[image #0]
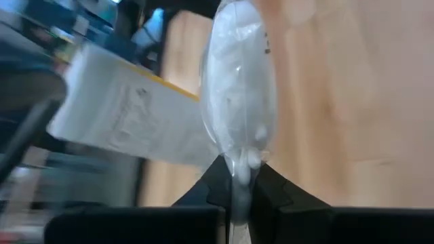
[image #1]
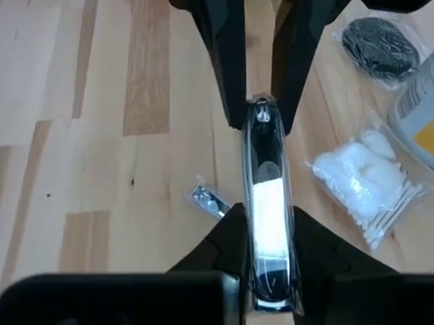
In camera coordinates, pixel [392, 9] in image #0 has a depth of 22.2 cm.
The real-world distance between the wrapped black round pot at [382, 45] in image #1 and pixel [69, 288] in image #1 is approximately 38.1 cm.
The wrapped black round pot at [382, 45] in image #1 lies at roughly 32.0 cm from the camera.
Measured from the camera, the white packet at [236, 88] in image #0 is 8.9 cm away.
